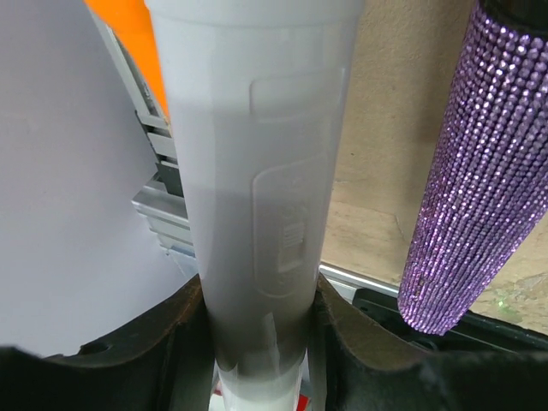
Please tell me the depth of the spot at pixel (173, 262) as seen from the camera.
39.8 cm
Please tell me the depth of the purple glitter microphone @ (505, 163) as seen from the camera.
9.4 cm
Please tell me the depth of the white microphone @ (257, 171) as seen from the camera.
6.8 cm
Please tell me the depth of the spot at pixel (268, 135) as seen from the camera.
6.4 cm
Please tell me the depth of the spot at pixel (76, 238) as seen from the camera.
26.7 cm
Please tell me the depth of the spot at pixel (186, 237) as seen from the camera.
33.3 cm
